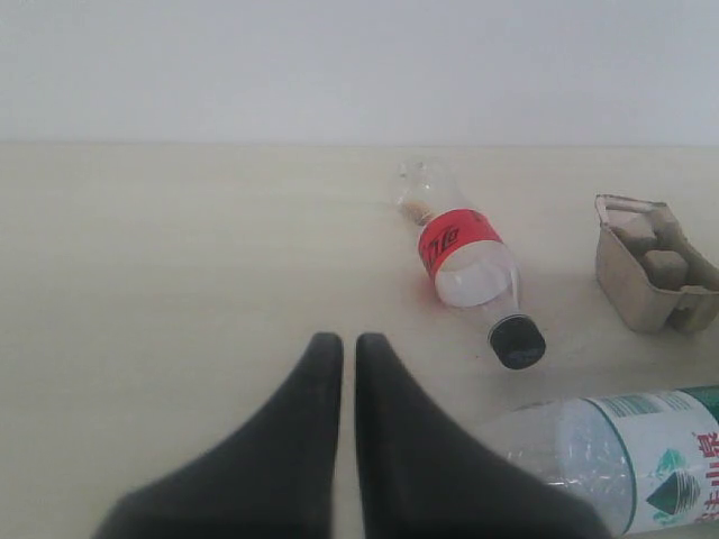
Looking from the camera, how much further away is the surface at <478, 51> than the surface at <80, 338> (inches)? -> 8.4 in.
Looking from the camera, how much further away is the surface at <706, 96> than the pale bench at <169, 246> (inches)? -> 6.4 in.
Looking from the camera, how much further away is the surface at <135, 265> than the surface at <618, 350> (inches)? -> 2.7 in.
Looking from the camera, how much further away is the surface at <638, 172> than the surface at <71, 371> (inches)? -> 10.7 in.
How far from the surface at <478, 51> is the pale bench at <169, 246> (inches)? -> 15.1 in.
